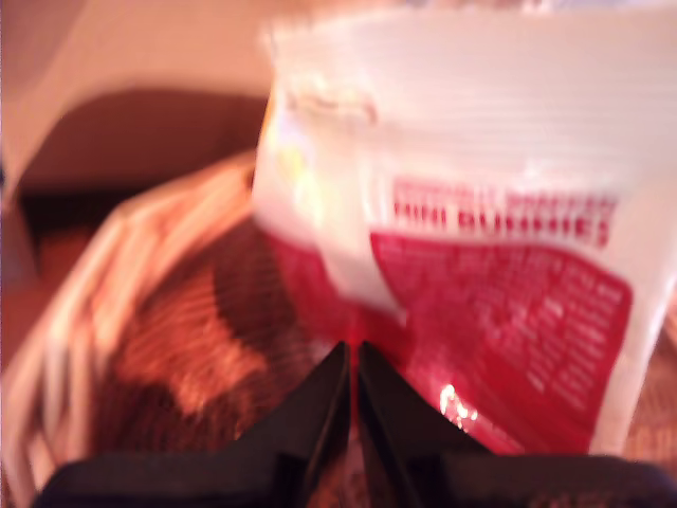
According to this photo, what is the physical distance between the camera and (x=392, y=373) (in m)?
0.109

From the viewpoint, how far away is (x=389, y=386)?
102mm

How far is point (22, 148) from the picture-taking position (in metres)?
0.172

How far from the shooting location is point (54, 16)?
21.5cm

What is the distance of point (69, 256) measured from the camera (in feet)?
0.727

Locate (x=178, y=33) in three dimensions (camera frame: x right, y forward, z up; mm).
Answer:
(-86, 246, 114)

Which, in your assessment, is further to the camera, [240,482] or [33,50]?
[33,50]

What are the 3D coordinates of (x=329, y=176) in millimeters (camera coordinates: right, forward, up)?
(-4, 126, 21)

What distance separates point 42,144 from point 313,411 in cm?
15.3

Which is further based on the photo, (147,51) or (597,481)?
(147,51)

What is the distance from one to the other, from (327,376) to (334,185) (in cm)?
4.9

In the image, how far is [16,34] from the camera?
20.0cm

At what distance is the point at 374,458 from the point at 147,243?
0.250ft

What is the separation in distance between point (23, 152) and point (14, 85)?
0.036 metres

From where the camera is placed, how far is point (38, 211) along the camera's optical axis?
19.3 cm

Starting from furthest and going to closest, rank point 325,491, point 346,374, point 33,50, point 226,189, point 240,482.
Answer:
point 33,50
point 226,189
point 346,374
point 325,491
point 240,482

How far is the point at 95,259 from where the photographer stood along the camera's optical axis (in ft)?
0.375

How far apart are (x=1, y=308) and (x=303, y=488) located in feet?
0.633

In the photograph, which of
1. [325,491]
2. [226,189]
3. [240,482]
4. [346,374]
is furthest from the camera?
[226,189]

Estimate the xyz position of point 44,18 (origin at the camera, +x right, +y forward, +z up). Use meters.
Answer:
(-0.134, 0.212, 0.106)

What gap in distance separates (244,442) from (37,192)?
153 millimetres

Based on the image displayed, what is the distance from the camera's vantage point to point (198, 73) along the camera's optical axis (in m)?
0.233

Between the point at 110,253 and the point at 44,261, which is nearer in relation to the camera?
the point at 110,253
